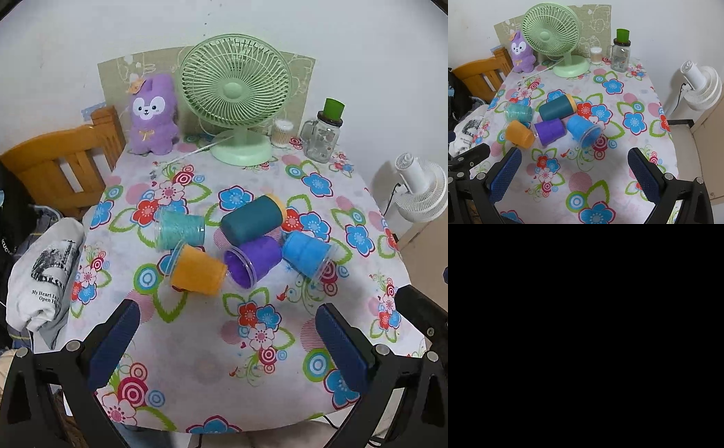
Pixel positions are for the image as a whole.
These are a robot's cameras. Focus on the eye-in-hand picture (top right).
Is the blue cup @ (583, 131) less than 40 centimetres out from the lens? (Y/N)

Y

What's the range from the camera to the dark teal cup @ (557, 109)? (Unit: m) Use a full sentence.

The range from the camera to the dark teal cup @ (557, 109) is 0.376 metres.

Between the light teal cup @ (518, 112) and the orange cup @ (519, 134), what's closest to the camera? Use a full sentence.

Of the light teal cup @ (518, 112) and the orange cup @ (519, 134), the camera is closer to the orange cup.

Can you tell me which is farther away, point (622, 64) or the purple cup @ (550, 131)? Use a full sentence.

Of point (622, 64) and the purple cup @ (550, 131), the more remote from the camera is point (622, 64).

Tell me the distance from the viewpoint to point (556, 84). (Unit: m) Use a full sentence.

The estimated depth of point (556, 84) from the camera is 0.519 metres.

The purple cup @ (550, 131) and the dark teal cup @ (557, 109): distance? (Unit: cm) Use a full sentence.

A string stretched from the purple cup @ (550, 131) to the dark teal cup @ (557, 109) would measure 8.0 centimetres.

